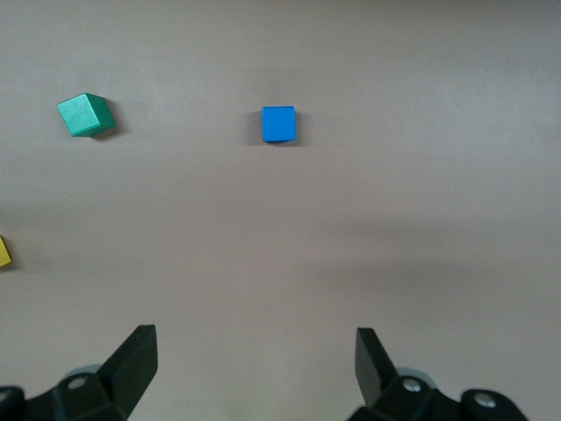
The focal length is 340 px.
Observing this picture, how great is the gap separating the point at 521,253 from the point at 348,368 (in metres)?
0.38

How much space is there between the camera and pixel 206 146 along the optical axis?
553 mm

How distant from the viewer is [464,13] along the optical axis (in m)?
0.53

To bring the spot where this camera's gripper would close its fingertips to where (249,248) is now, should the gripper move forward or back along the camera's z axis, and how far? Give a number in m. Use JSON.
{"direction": "forward", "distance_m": 0.422}

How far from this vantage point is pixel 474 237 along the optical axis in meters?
0.60

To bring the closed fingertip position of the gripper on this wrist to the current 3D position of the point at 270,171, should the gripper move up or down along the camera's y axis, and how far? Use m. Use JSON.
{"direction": "up", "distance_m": 0.127}

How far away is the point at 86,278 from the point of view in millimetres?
588

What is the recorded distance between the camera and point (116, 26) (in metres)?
0.51

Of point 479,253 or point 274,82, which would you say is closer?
point 274,82

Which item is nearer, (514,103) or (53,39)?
(53,39)

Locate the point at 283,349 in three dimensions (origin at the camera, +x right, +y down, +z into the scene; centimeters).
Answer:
(0.1, 25.4, 62.5)

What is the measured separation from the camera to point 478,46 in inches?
21.11

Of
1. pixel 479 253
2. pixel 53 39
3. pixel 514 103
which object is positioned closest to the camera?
pixel 53 39

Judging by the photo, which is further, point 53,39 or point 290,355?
point 290,355

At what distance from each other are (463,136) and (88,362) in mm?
774

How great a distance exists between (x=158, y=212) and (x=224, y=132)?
175 mm

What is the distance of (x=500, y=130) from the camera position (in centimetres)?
56.2

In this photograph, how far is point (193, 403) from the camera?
642mm

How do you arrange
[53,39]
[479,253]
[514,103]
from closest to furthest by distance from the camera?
[53,39] → [514,103] → [479,253]

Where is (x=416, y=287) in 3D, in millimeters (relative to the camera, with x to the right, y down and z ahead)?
(242, 136, 610)

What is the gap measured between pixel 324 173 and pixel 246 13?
0.903 ft

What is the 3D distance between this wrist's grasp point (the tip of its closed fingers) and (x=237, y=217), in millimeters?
420

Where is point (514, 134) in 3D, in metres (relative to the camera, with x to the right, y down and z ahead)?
(0.388, -0.130, 0.564)

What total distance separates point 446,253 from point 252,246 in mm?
344

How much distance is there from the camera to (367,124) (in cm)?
55.4

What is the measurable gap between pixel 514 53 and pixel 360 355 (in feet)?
2.00

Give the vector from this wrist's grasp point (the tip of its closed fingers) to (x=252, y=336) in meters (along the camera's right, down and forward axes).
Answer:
(-0.044, 0.167, 0.454)
